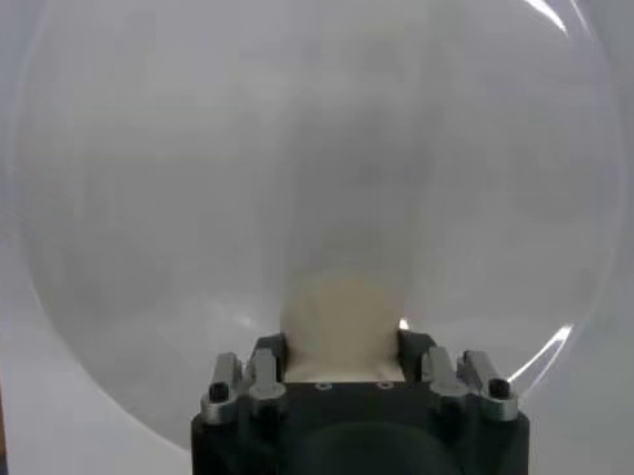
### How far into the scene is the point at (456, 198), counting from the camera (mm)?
Roughly 238 mm from the viewpoint.

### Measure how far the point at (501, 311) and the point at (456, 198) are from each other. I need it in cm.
7.1 cm

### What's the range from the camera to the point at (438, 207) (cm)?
The point at (438, 207) sits about 23.8 cm away.

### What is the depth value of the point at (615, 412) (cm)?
I'd say 26.0 cm.

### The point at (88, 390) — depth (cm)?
About 24.2 cm.

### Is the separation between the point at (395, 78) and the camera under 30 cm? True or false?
True.

